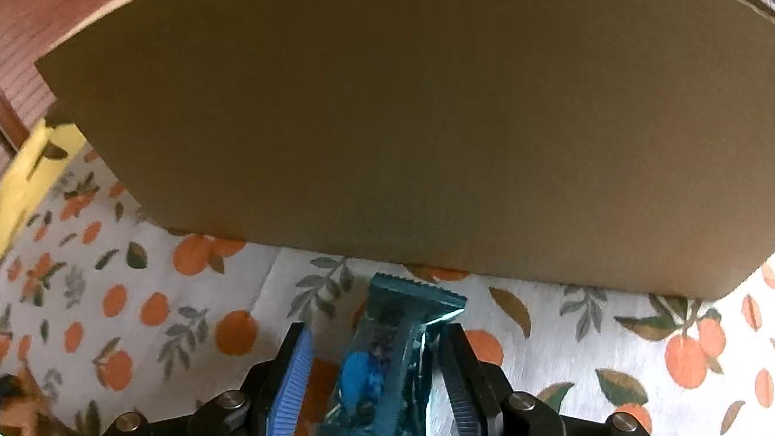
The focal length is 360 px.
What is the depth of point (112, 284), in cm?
16.3
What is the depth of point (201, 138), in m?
0.101
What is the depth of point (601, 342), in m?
0.114
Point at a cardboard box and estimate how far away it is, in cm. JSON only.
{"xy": [505, 100], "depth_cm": 6.8}
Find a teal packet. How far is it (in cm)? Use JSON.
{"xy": [379, 402], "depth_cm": 9.8}
